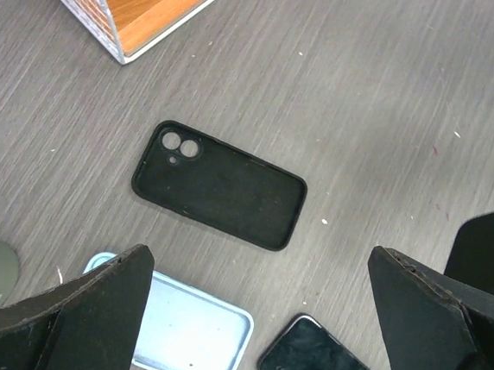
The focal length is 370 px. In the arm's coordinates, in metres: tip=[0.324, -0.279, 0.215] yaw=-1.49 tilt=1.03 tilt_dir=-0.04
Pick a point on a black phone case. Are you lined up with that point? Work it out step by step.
Black phone case: at (221, 187)
Spot straight below the gripper: (227, 259)
Error right in the picture ≈ -0.007 m
Error up in the picture ≈ 0.066 m
Picture right, in the arm's axes = (cos(yaw), sin(yaw)) = (cos(-1.49), sin(-1.49)) = (0.081, -0.997)
Picture up, in the arm's axes = (-sin(yaw), cos(yaw)) = (0.997, 0.081)
Move = error right · picture right + error up · picture up = -0.007 · (0.081, -0.997) + 0.066 · (0.997, 0.081) = (0.065, 0.012) m
Target = tip + move = (0.324, -0.279) + (0.065, 0.012) = (0.389, -0.267) m
Length of the move = √(0.065² + 0.012²) = 0.066 m
Lined up (within 0.02 m)? 0.066 ≥ 0.02, so no
